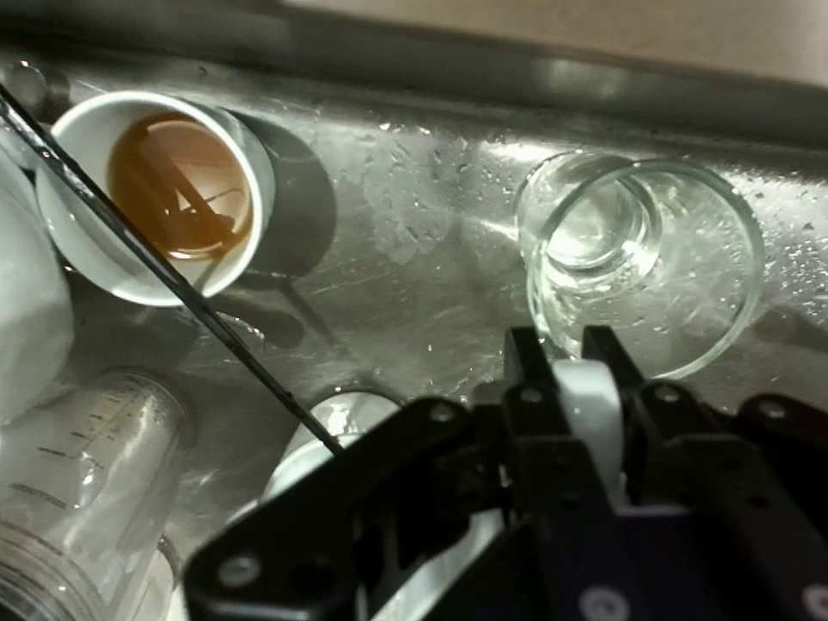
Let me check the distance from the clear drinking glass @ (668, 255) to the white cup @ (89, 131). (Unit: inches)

roughly 10.1 in

